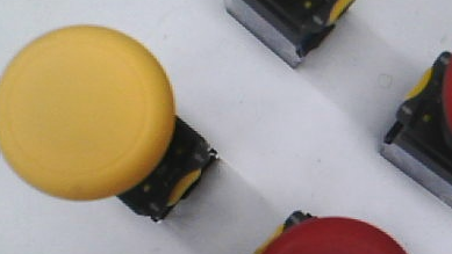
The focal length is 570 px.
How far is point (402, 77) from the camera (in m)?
0.20
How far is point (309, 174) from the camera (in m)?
0.20
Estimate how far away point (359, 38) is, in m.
0.20
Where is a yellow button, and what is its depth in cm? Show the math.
Position in the image: (85, 115)
Edges: (84, 26), (84, 198)
Span in pixels = 198 - 26 = 172 px
Actual span ~ 3.8 cm
Depth = focal length * actual span / span in pixels = 570 * 3.8 / 172 = 12.6 cm
